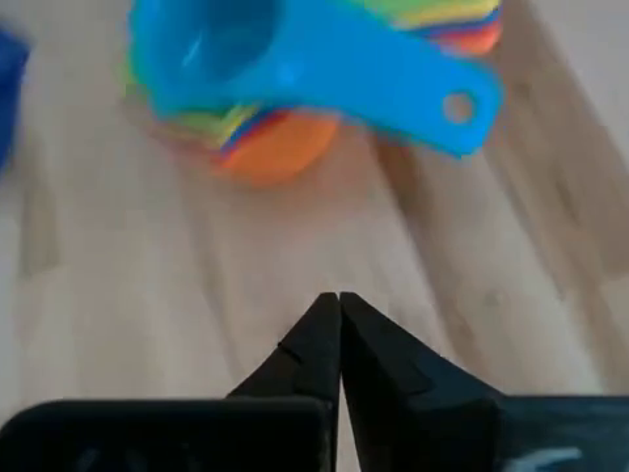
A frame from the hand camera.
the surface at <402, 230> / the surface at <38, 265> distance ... 20 centimetres
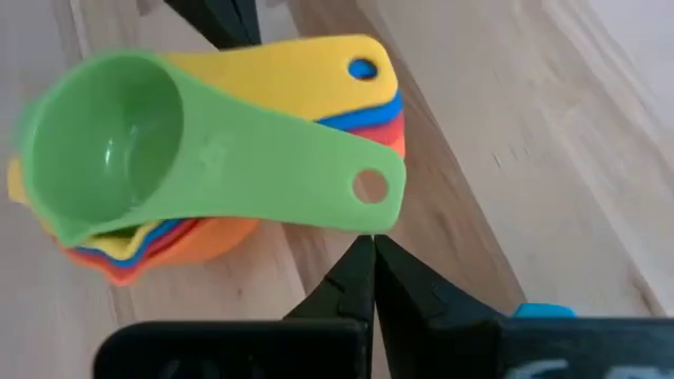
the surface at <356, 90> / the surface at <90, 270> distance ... 17 centimetres
